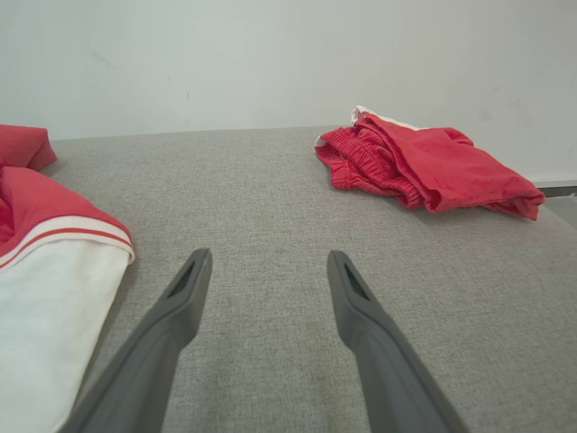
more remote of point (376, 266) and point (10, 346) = Point (376, 266).
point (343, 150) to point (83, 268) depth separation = 0.127 m.
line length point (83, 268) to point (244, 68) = 0.576 m.
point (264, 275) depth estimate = 0.192 m.
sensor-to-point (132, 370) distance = 0.062 m.
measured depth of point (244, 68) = 0.619 m.
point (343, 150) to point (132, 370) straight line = 0.256 m.
